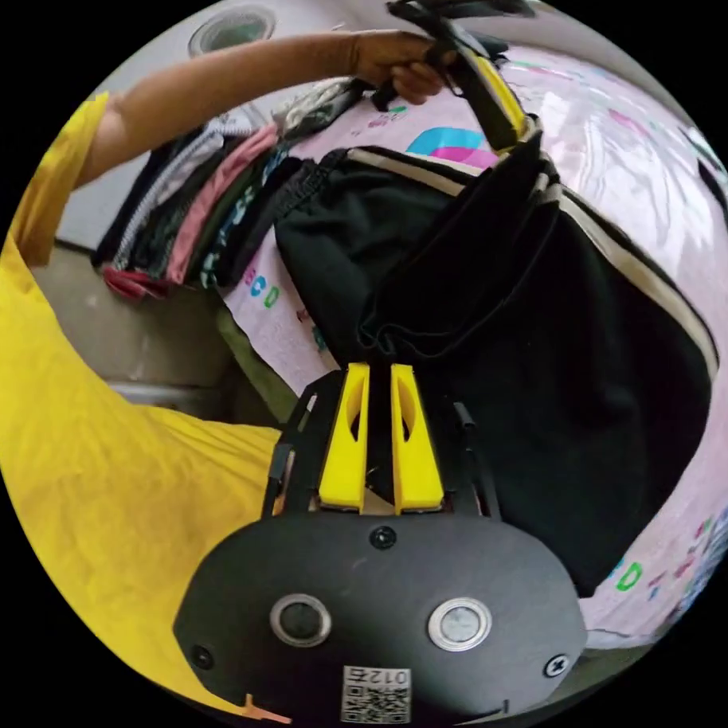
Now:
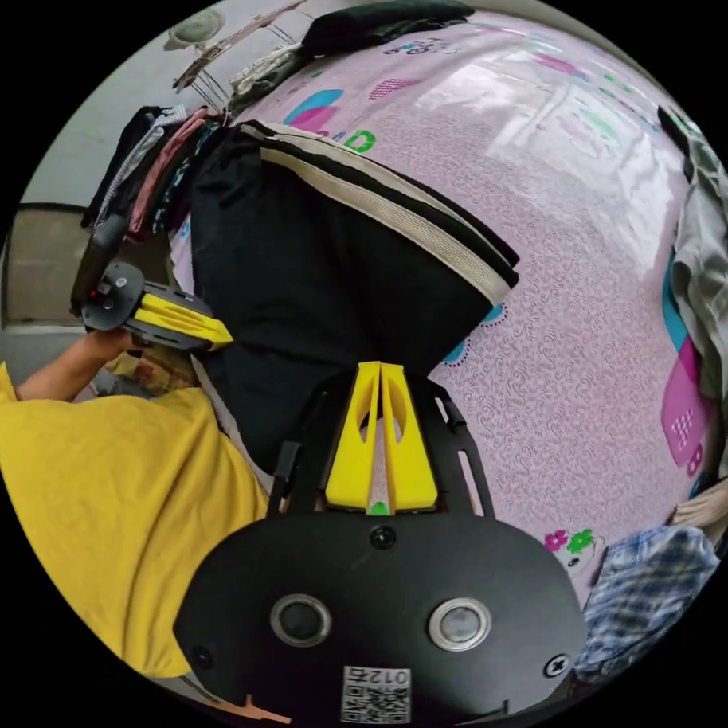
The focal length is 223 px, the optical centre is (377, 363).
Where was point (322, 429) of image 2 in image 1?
on the gripper
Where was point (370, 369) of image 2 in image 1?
moved
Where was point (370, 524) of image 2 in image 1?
on the gripper
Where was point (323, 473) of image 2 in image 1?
on the gripper
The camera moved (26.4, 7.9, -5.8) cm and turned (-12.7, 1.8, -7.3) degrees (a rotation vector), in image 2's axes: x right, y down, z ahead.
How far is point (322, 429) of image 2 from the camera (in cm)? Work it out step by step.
Match in image 1: it moves with the camera, so can't triangulate
Depth ≈ 7.8 cm
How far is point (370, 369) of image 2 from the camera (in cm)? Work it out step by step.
Match in image 1: it moved, so can't triangulate
Depth ≈ 11.0 cm
